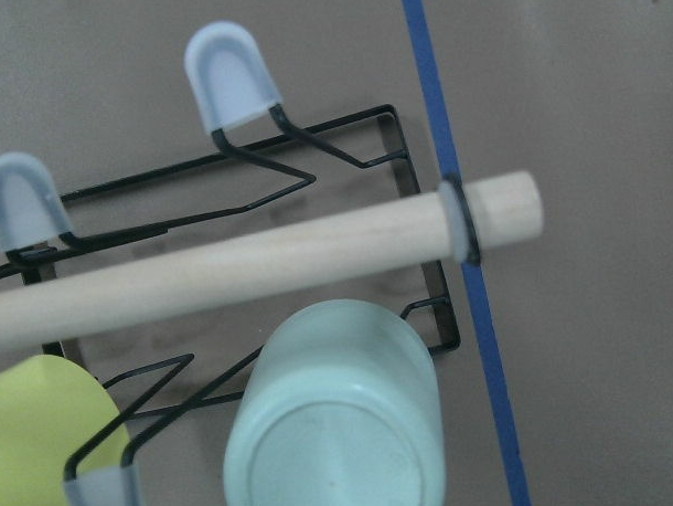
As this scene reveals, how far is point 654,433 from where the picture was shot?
10.62 inches

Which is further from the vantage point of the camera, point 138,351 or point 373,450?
point 138,351

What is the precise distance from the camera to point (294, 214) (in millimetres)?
287

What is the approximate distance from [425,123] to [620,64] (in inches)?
4.05

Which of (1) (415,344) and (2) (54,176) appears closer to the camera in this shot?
(1) (415,344)

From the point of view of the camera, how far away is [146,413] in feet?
0.972

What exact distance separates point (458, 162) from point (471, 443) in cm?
15.3

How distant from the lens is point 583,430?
0.898 ft

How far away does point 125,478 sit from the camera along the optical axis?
0.453 feet

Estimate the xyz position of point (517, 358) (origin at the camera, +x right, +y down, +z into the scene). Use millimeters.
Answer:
(97, 57, 276)

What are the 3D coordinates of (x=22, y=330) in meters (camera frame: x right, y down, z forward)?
(-0.070, 0.017, 0.113)

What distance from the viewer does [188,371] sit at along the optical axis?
0.295m

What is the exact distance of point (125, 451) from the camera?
0.535 ft

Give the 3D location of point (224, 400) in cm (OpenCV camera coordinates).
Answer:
(-6.4, 8.4, 29.0)

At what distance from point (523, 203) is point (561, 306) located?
0.636 feet

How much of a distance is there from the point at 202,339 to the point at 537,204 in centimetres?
23.3

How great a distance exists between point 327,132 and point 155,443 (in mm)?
207

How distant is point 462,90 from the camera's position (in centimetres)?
27.4

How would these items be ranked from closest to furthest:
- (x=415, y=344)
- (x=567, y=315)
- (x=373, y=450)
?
1. (x=373, y=450)
2. (x=415, y=344)
3. (x=567, y=315)

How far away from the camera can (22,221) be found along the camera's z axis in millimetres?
134

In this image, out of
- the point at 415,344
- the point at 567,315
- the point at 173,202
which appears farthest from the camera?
the point at 173,202

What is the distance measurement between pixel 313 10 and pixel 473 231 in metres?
0.225

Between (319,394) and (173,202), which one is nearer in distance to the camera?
(319,394)
